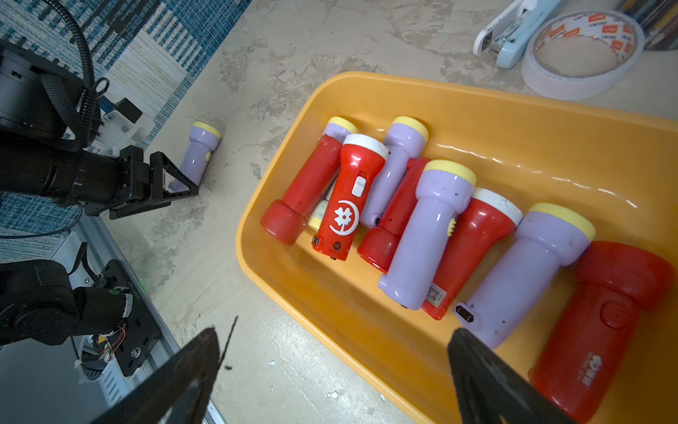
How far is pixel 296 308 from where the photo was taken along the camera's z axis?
219 millimetres

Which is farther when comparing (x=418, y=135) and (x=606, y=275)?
(x=418, y=135)

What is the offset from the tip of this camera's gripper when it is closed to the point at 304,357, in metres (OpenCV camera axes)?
(-0.035, 0.107, 0.178)

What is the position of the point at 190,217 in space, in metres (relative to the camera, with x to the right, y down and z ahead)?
(-0.251, 0.012, 0.415)

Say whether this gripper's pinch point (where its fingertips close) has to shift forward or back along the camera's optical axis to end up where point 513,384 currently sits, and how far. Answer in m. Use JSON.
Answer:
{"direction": "back", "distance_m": 0.028}

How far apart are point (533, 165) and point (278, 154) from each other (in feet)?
0.905

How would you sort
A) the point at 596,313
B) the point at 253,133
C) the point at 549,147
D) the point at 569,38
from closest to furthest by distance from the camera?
the point at 596,313
the point at 549,147
the point at 569,38
the point at 253,133

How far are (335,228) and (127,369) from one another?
380mm

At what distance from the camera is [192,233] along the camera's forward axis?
40.0cm

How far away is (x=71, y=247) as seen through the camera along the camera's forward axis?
20.40 inches

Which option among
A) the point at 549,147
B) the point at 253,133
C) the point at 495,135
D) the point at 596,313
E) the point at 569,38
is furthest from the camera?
the point at 253,133

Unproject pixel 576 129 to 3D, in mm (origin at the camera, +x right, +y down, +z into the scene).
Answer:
(199, -62, 196)

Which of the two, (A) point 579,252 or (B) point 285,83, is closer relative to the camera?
(A) point 579,252

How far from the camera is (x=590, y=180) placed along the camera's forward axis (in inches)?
8.67

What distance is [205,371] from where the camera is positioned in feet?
0.285

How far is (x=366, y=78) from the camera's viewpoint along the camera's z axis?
0.277 metres

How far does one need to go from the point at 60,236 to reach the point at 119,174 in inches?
17.55

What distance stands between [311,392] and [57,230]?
2.238 feet

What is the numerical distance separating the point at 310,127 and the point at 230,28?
53.0 centimetres

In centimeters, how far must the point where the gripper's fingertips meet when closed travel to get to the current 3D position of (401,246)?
13.7

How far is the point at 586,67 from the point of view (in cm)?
26.0

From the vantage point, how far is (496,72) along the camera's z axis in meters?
0.295

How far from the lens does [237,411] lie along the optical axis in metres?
0.282

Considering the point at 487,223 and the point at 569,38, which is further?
the point at 569,38

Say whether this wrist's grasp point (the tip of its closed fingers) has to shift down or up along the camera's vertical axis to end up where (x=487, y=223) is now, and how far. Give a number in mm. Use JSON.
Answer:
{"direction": "up", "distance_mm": 40}

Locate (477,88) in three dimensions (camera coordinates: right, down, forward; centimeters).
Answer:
(13.3, -10.5, 22.1)

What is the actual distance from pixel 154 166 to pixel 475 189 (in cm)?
38.6
